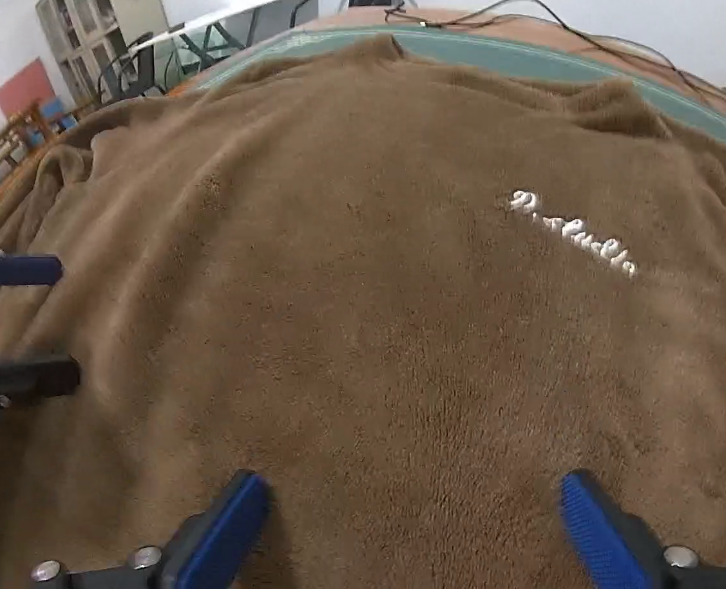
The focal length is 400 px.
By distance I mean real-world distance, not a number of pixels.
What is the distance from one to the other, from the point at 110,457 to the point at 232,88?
1.049 ft

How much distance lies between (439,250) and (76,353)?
0.17m

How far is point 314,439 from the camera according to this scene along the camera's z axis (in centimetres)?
11.3

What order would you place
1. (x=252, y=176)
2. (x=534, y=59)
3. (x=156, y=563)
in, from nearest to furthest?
(x=156, y=563) < (x=252, y=176) < (x=534, y=59)

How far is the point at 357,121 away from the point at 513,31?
0.41m

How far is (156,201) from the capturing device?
0.713ft

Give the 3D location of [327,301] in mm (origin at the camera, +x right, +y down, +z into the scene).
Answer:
(-13, 2, 145)

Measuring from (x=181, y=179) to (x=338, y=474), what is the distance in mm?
205

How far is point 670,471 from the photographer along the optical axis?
3.35 inches

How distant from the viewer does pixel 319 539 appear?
94mm

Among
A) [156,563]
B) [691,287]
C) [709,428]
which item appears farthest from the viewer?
[691,287]

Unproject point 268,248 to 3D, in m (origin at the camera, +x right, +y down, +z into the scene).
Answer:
(-0.041, -0.021, 0.168)

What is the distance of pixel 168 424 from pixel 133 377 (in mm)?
30

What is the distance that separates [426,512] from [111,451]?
117 mm

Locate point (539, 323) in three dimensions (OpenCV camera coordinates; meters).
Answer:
(0.060, 0.009, 0.127)

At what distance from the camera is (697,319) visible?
117mm

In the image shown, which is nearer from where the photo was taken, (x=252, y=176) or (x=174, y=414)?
(x=174, y=414)

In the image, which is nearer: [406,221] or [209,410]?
[209,410]

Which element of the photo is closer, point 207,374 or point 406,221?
point 207,374

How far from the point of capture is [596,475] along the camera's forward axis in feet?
0.30

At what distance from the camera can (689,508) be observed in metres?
0.08

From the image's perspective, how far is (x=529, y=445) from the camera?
10.1cm

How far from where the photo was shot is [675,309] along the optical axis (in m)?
0.12
